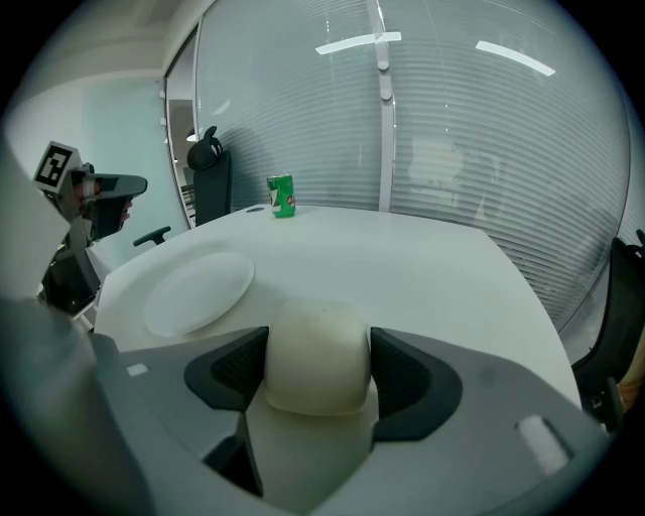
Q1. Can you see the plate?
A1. yes

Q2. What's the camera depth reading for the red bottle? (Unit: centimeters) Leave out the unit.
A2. not in the image

